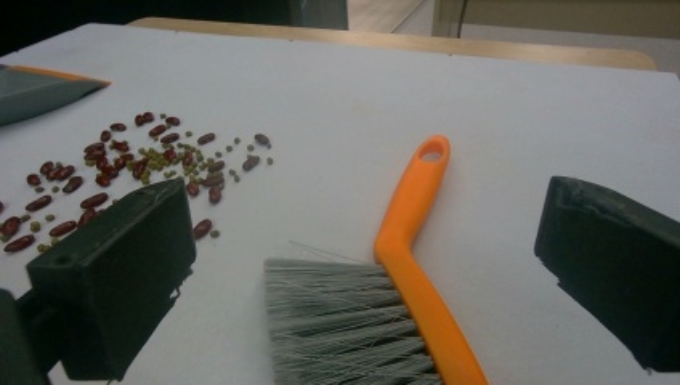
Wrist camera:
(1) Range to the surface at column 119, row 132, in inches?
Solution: Somewhere near 12.6in.
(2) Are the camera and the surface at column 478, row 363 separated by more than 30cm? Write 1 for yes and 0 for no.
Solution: 0
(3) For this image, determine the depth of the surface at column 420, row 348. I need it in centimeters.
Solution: Somewhere near 15.2cm.
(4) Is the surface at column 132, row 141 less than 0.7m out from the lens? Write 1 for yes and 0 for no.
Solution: 1
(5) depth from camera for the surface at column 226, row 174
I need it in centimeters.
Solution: Close to 25.9cm.
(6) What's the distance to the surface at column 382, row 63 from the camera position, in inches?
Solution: Approximately 15.0in.
